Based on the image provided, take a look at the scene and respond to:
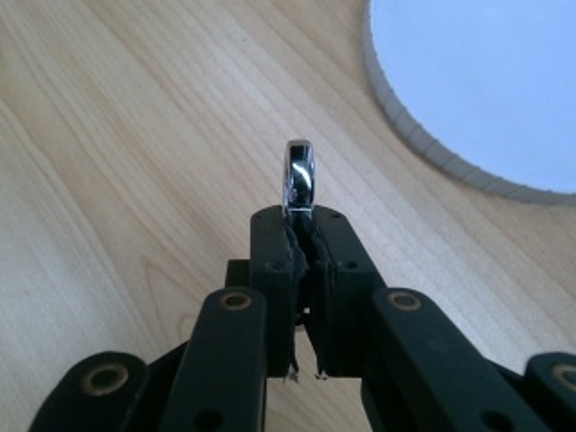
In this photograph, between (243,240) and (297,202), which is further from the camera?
(243,240)

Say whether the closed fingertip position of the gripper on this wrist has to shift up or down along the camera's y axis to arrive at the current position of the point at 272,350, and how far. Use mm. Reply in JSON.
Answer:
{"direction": "down", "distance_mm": 21}

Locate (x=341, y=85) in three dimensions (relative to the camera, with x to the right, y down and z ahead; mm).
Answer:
(26, -64, 194)

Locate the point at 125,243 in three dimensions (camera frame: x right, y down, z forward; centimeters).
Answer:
(-7.5, 1.3, 17.6)

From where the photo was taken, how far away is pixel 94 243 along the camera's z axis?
0.576 feet

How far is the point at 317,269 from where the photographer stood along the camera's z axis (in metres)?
0.087

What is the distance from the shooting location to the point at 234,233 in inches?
7.01

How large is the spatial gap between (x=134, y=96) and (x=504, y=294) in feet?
0.642

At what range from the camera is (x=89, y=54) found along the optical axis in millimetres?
197

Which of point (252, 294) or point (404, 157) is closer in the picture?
point (252, 294)

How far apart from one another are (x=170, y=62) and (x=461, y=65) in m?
0.140

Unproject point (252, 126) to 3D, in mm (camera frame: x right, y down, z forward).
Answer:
(-17, -43, 189)

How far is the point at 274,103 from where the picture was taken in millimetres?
192

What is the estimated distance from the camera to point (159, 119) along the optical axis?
189mm

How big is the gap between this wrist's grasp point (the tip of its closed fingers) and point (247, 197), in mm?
73

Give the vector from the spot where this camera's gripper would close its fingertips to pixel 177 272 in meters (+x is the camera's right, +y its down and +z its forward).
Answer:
(-0.051, 0.019, 0.061)

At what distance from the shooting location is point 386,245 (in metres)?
0.178

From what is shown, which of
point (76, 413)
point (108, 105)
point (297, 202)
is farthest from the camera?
point (108, 105)

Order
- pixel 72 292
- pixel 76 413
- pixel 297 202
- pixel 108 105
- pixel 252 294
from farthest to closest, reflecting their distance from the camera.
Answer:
pixel 108 105
pixel 72 292
pixel 297 202
pixel 252 294
pixel 76 413

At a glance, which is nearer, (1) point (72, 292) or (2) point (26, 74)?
(1) point (72, 292)

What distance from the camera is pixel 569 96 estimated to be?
7.11 inches

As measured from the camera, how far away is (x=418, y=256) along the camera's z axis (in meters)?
0.177

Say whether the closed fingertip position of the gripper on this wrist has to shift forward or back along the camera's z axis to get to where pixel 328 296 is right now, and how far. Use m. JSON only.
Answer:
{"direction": "back", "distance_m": 0.033}

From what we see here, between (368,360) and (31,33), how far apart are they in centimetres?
23.3

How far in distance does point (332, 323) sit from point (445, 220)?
121 millimetres

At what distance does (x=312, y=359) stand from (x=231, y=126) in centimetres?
11.3
